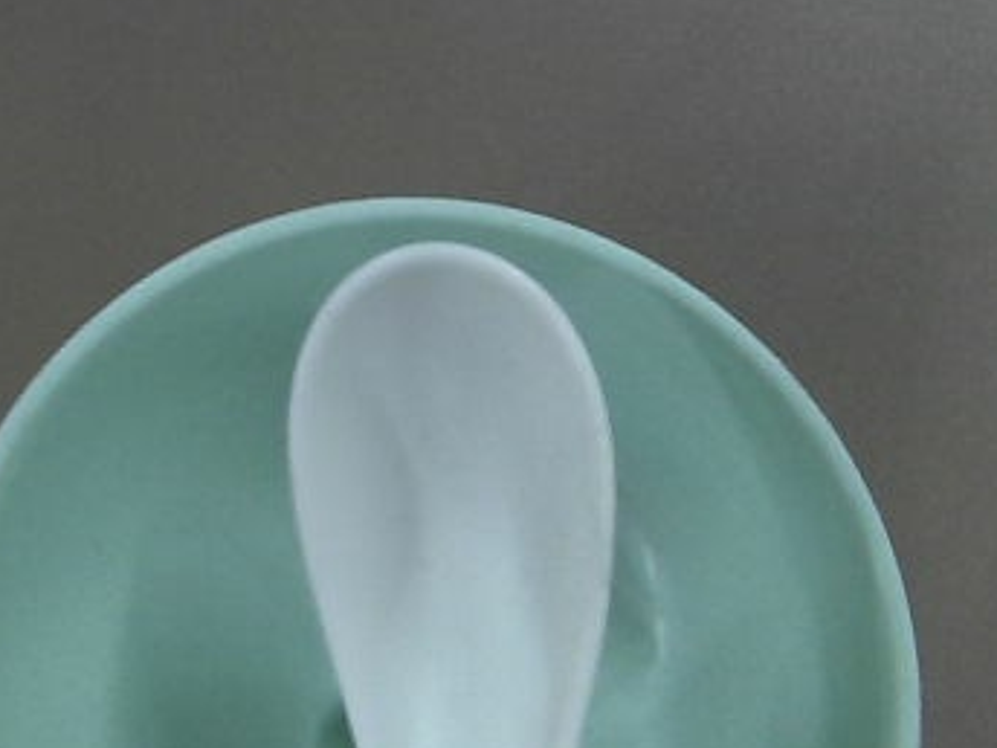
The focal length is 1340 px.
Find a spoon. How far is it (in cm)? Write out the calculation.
Position in the image: (450, 558)
Endpoints: (323, 632), (604, 632)
Span in the image = 604 - 323 = 281 px
Actual span ≈ 3.4 cm
Depth = focal length * actual span / span in the image = 1340 * 3.4 / 281 = 16.2 cm
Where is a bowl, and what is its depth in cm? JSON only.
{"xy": [36, 647], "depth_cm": 20.4}
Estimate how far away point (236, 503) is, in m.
0.22
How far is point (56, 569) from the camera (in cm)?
20.5
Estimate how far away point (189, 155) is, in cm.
24.8
